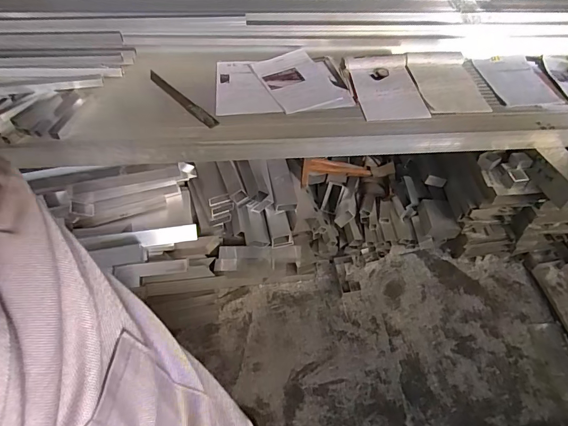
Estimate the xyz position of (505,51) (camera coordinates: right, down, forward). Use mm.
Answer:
(798, -582, 1317)

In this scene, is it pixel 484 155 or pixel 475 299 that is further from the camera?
pixel 475 299

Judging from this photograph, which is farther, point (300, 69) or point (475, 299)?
point (475, 299)

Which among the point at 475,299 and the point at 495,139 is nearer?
the point at 495,139

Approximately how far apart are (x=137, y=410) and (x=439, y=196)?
1394 millimetres

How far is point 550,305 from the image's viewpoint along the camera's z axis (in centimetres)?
141.0

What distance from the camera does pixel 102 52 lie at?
1221mm

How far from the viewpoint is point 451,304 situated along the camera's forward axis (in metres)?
1.444

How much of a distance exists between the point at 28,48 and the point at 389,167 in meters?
1.292

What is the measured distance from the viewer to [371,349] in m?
1.369

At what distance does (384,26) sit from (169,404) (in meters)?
1.414

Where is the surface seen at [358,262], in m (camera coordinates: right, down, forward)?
(0.292, 0.183, 1.530)

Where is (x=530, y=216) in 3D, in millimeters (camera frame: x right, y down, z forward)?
(838, 11, 1298)

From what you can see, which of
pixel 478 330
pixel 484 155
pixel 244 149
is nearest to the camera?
pixel 244 149

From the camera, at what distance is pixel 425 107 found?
3.765 ft

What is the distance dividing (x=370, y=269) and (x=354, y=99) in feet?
2.188

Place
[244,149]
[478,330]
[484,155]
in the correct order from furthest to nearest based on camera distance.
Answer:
[478,330] → [484,155] → [244,149]

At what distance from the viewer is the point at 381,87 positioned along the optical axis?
121.3 centimetres

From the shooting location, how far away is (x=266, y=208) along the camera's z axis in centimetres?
142.7

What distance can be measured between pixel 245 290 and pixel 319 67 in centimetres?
82.8

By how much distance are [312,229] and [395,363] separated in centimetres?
52.3

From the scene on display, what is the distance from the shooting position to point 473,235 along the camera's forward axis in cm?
139.8

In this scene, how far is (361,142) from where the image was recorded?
43.42 inches
